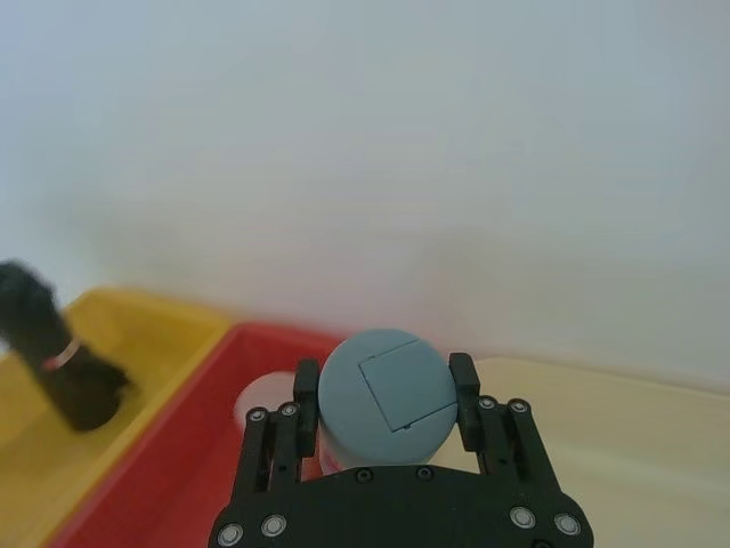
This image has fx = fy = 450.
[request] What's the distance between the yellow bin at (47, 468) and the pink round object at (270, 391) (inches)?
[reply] 8.8
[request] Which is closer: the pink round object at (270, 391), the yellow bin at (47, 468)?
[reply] pink round object
